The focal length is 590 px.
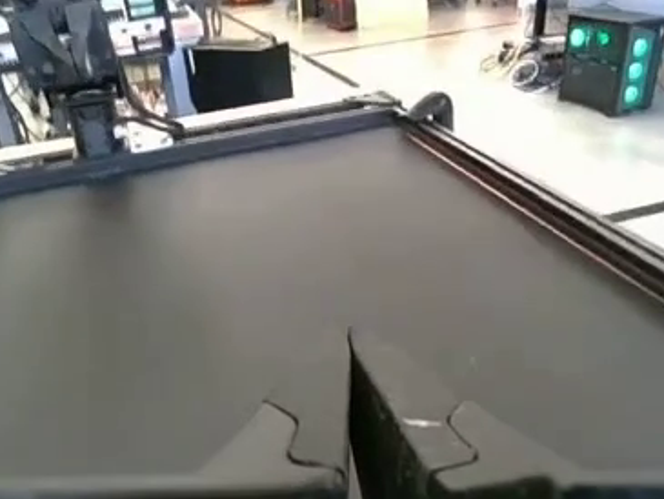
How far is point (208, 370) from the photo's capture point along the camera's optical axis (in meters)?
0.363

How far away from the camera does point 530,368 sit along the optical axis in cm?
34.9

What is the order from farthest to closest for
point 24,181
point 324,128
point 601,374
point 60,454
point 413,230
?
point 324,128, point 24,181, point 413,230, point 601,374, point 60,454

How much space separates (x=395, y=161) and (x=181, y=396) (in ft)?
1.250

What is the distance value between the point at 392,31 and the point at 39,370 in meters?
4.817

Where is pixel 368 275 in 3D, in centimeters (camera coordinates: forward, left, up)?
(44.7, -2.6, -2.0)

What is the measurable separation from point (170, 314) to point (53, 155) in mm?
374

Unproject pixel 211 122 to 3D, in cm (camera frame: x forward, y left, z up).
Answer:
(75.9, 15.6, 16.3)

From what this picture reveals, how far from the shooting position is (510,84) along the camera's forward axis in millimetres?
3690

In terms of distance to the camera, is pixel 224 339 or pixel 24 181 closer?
pixel 224 339

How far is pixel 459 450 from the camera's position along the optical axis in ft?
0.233

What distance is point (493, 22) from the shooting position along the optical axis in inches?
192.37

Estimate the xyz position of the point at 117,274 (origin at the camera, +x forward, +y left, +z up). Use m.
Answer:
(0.475, 0.177, -0.020)

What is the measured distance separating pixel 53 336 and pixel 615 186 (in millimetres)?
2395

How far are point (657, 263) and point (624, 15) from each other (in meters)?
3.154

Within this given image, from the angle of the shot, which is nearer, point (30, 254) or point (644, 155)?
point (30, 254)

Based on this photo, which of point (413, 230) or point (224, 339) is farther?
point (413, 230)

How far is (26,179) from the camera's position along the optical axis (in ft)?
2.118

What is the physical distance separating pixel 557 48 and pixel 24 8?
12.340 feet

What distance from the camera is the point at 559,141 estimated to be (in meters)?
2.867

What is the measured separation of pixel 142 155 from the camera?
26.65 inches

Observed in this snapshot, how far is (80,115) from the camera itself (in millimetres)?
644

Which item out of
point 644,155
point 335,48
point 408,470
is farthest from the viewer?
point 335,48
